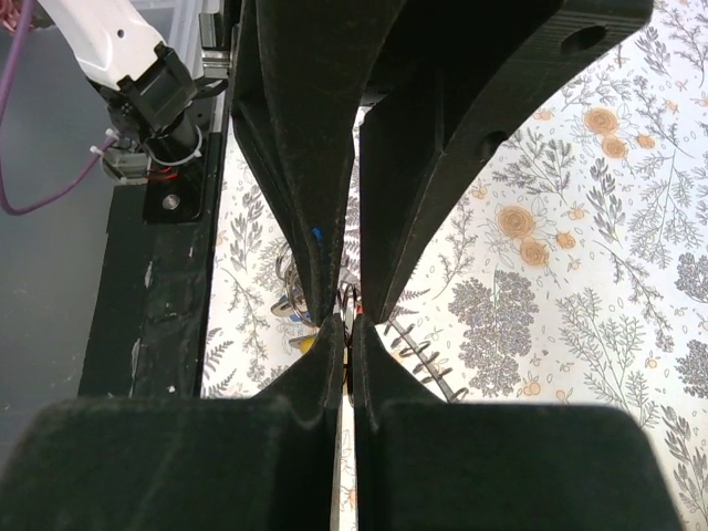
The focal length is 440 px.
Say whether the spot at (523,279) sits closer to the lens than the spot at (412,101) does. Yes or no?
no
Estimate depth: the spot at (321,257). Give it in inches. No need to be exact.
approx. 5 inches
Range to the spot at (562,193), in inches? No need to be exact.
approx. 19 inches
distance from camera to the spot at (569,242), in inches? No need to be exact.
approx. 18 inches
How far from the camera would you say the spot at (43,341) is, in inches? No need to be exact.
approx. 18 inches
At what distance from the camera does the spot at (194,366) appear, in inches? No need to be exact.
approx. 17 inches
